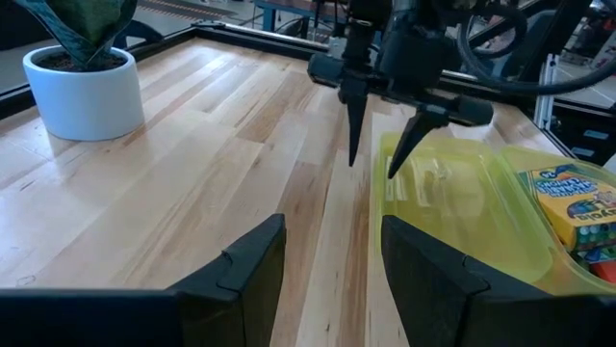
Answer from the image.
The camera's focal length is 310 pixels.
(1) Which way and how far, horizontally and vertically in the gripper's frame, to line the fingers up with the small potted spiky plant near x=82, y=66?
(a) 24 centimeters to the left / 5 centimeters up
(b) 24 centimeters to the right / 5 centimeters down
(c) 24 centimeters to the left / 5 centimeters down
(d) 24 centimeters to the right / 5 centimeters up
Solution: (a) 24 centimeters to the left / 5 centimeters up
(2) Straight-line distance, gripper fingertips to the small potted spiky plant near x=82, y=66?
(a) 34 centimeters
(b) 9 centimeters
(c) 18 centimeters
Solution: (a) 34 centimeters
